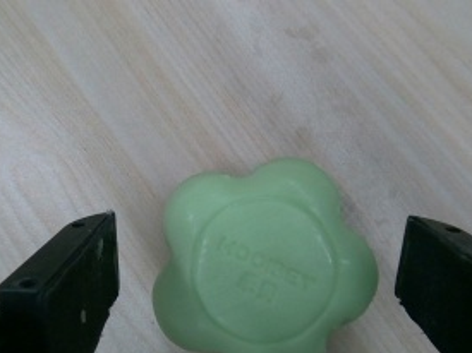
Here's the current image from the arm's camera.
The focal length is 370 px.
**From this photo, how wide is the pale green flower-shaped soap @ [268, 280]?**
0.060m

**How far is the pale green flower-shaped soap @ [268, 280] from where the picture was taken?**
0.099m

